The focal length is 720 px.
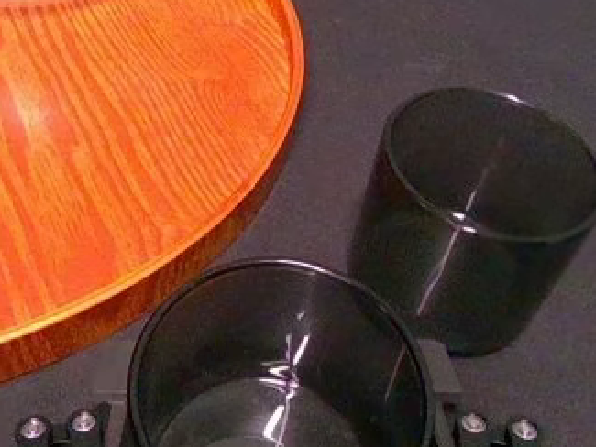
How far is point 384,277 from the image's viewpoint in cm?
23.0

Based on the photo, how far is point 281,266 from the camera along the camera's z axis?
184 millimetres

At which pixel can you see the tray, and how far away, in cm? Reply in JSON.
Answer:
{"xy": [24, 174], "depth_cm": 25.9}

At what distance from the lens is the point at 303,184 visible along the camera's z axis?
279mm

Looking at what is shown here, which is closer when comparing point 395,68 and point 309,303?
point 309,303

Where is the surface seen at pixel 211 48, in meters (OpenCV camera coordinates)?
(-0.039, -0.080, 0.323)

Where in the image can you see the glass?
[279, 383]

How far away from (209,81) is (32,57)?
0.259 feet

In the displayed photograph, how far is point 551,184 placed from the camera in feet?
0.778

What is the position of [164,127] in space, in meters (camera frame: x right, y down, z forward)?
(-0.054, -0.039, 0.285)

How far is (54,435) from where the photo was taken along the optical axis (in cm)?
15.3

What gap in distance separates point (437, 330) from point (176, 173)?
11.0 centimetres

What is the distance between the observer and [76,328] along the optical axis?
0.696 feet

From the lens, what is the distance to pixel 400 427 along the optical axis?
179 mm

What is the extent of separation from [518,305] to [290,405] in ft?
0.245

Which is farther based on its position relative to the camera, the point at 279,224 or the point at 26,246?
the point at 279,224

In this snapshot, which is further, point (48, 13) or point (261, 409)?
point (48, 13)

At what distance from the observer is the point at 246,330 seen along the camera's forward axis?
191 mm

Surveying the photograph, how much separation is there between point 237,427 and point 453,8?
266mm
